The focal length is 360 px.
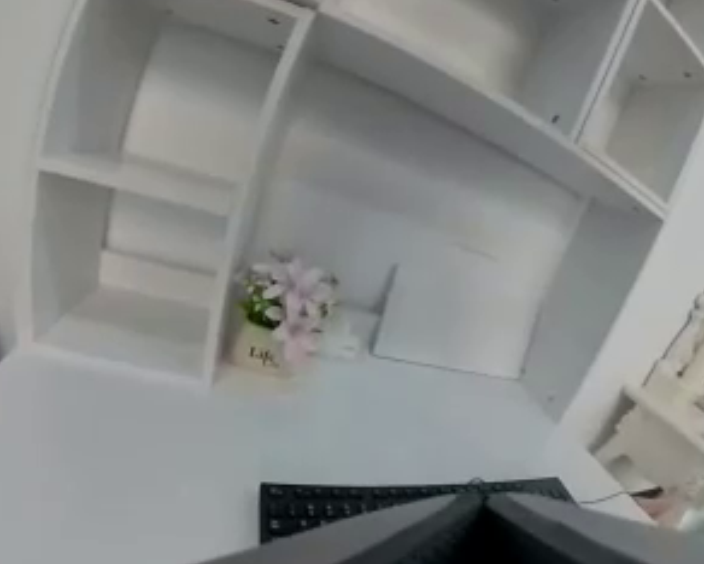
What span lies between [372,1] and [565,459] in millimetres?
922

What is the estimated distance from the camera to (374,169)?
703mm

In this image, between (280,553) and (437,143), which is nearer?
(280,553)

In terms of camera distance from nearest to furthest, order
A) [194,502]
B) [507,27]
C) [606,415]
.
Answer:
[194,502] < [507,27] < [606,415]

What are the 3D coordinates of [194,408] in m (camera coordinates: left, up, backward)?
(0.215, -0.159, -0.480)

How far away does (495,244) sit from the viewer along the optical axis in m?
0.780

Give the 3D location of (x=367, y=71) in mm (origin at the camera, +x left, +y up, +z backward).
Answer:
(-9, 344, -576)

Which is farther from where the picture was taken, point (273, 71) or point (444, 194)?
point (444, 194)

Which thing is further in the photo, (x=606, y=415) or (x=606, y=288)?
(x=606, y=415)

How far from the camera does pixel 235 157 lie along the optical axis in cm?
66.4

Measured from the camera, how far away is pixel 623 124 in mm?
680

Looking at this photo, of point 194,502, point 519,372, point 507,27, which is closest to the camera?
point 194,502

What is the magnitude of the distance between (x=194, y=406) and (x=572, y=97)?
719 millimetres

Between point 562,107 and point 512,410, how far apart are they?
0.607 m

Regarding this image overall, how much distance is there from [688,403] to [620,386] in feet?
1.018

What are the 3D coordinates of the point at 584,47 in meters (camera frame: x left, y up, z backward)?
(-0.354, 0.417, -0.480)

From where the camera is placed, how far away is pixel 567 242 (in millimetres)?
798

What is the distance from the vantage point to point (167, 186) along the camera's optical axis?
0.447m

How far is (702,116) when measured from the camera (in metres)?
0.473

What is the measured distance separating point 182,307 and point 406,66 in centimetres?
56.1

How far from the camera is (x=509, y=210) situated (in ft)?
2.487

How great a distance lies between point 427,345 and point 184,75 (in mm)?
699

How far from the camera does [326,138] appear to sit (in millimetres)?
674
